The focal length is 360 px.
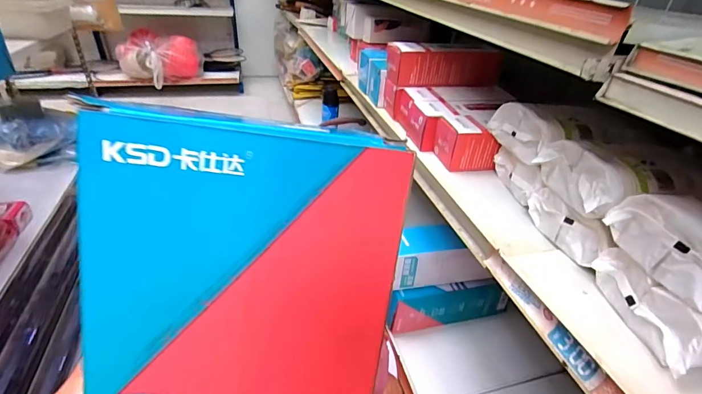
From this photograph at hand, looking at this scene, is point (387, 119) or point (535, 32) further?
point (387, 119)

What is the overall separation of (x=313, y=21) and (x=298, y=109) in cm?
49.8

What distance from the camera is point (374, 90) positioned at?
1.03m

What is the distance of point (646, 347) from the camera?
0.41 metres

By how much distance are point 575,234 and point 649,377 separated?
19.4 centimetres

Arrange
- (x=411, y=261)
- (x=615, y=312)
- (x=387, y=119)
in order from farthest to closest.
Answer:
1. (x=387, y=119)
2. (x=411, y=261)
3. (x=615, y=312)

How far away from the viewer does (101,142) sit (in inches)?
5.28

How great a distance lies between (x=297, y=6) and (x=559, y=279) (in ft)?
7.66

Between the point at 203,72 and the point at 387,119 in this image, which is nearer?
the point at 387,119

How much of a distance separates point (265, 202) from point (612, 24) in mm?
436

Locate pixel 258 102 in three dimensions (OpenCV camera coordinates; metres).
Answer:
(-0.611, -0.626, 2.405)

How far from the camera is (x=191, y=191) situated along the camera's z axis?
5.61 inches

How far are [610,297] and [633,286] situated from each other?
0.04m

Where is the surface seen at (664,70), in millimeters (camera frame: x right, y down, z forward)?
(308, -125, 359)

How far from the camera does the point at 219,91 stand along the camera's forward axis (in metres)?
2.44

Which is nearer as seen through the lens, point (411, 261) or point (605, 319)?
point (605, 319)

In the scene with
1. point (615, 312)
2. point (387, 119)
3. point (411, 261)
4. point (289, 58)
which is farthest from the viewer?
point (289, 58)

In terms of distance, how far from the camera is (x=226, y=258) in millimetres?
148

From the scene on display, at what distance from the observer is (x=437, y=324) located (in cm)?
88.0

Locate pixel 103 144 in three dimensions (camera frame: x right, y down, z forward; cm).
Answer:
(-9.1, -1.9, 13.4)

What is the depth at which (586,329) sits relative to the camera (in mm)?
479

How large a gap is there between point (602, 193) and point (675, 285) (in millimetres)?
123

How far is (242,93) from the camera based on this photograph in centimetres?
247.1
